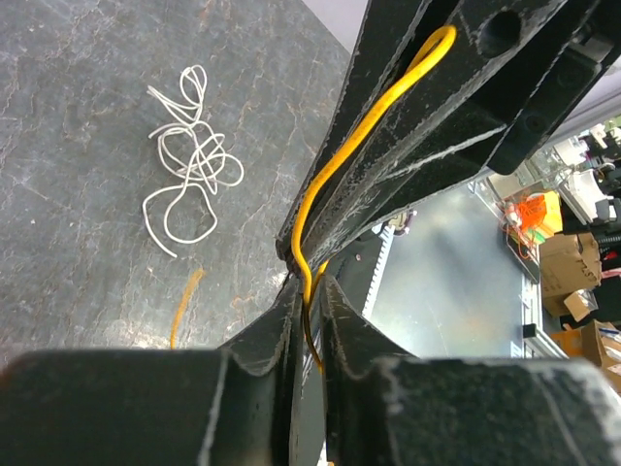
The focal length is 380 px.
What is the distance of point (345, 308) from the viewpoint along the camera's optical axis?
0.351ft

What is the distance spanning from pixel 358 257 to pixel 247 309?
0.18 m

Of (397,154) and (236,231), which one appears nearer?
(397,154)

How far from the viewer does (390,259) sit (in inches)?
22.29

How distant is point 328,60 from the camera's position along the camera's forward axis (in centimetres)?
65.4

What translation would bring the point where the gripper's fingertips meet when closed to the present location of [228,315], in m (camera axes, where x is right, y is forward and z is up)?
(-0.085, 0.227, -0.061)

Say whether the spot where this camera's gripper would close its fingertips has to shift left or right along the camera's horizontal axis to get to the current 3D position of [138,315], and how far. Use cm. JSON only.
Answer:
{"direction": "left", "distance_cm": 15.0}

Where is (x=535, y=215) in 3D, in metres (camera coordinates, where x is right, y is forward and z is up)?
(0.525, 0.907, 0.045)

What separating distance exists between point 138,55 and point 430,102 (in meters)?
0.43

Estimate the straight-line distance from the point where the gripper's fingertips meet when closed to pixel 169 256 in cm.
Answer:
25.1

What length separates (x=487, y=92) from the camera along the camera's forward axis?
0.11 m

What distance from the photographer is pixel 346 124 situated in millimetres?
100

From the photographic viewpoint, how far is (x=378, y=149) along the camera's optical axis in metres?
0.10

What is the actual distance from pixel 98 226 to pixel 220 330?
144 mm

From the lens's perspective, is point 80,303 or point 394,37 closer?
point 394,37

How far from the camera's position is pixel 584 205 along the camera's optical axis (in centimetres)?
124.4

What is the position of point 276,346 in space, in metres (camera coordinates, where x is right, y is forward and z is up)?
(-0.008, 0.079, -0.023)

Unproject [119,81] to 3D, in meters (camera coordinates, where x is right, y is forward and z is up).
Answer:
(-0.203, 0.389, 0.158)

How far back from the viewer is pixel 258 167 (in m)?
0.47

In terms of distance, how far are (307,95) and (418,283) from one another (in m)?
0.34

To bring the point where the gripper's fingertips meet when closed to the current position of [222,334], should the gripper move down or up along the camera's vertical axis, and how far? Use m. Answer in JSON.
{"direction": "down", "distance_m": 0.077}

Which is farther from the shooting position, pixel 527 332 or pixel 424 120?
pixel 527 332

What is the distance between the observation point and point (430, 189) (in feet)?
0.42

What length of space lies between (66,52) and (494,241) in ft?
2.59

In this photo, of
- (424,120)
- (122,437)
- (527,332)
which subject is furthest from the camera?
(527,332)

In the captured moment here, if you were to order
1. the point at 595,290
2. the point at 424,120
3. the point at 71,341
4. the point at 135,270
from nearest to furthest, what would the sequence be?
the point at 424,120 < the point at 71,341 < the point at 135,270 < the point at 595,290
